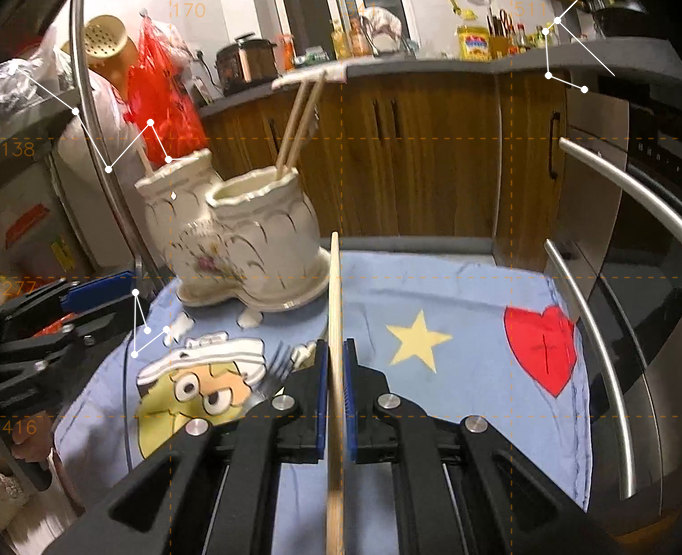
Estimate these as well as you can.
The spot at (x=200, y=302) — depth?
Somewhere near 25.8cm.
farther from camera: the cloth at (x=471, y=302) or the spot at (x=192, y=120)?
It would be the spot at (x=192, y=120).
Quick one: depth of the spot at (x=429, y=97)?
The spot at (x=429, y=97) sits about 76.3cm away.
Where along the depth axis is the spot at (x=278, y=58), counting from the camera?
The spot at (x=278, y=58) sits about 109.8cm away.
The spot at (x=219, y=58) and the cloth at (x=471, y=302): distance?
Approximately 134.2cm.
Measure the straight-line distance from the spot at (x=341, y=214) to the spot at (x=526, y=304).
The distance is about 99.2cm.
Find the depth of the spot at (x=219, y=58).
The depth is 85.3cm.
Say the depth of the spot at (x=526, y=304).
Somewhere near 20.6cm.
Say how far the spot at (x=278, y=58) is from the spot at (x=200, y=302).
I'd say 146.3cm.
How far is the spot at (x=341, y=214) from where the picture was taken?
Roughly 114.2cm from the viewpoint.
